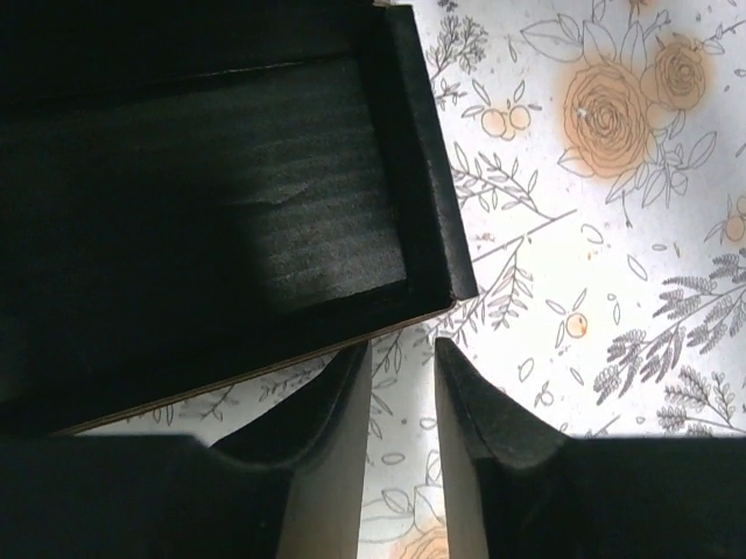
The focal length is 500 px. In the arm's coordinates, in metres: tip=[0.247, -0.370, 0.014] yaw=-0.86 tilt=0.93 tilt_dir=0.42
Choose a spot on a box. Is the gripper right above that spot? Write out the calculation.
Box: at (189, 224)
Going straight down, the gripper lands at: (396, 344)
Error right in the image ≈ -0.059 m
Error up in the image ≈ 0.035 m
Image right, in the arm's axes = (cos(yaw), sin(yaw)) = (cos(-0.86), sin(-0.86)) = (0.652, -0.758)
Image up, in the arm's axes = (-sin(yaw), cos(yaw)) = (0.758, 0.652)
Move = error right × image right + error up × image up = -0.059 × (0.652, -0.758) + 0.035 × (0.758, 0.652) = (-0.012, 0.068) m
New position = tip + move = (0.247, -0.370) + (-0.012, 0.068) = (0.235, -0.302) m
Length of the move = √((-0.012)² + 0.068²) = 0.069 m
Lined up (within 0.02 m)? 0.069 ≥ 0.02, so no
